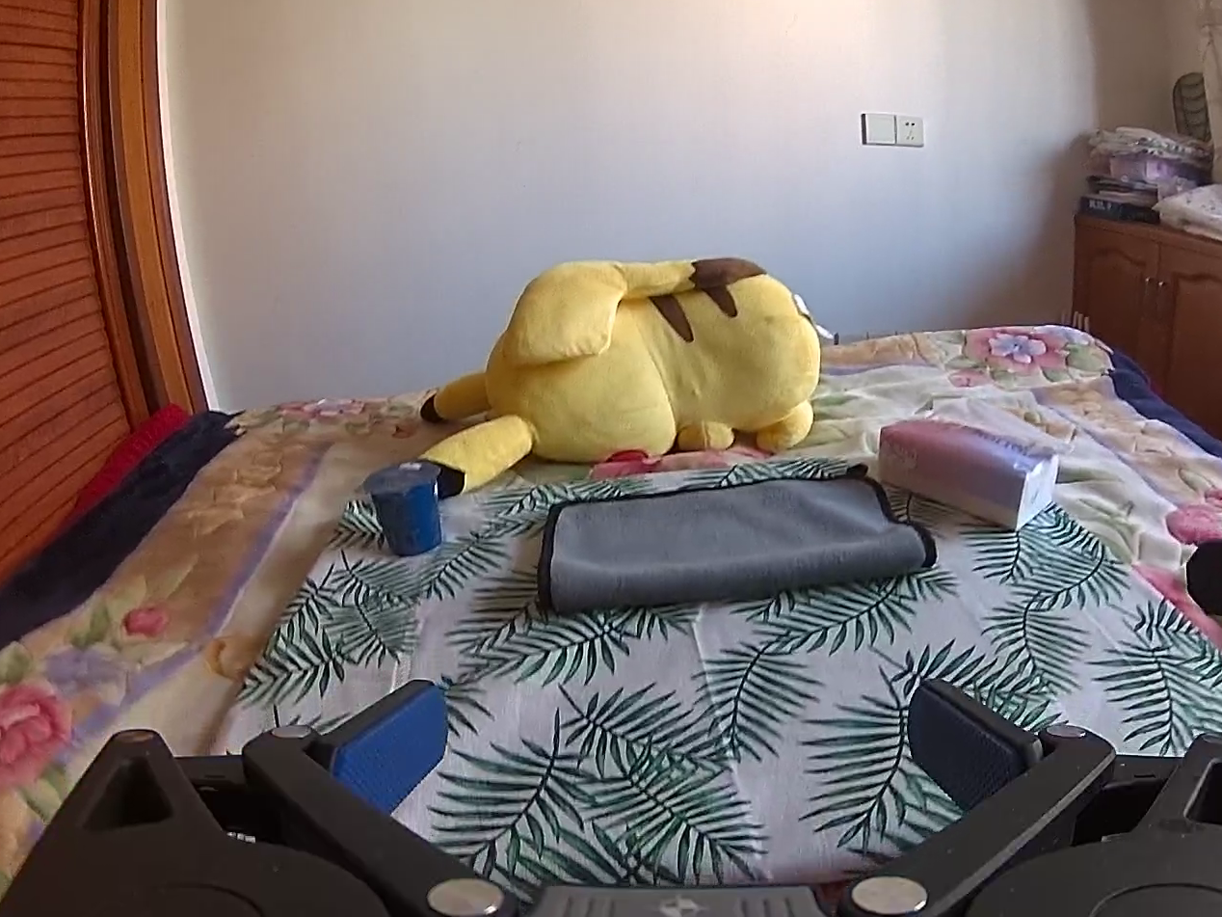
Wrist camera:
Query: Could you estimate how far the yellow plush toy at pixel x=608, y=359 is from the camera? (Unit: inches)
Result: 29.4 inches
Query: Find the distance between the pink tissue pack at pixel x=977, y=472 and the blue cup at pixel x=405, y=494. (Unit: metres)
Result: 0.481 metres
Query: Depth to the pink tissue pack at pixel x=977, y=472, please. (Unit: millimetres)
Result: 581 millimetres
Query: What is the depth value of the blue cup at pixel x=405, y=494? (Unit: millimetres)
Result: 557 millimetres
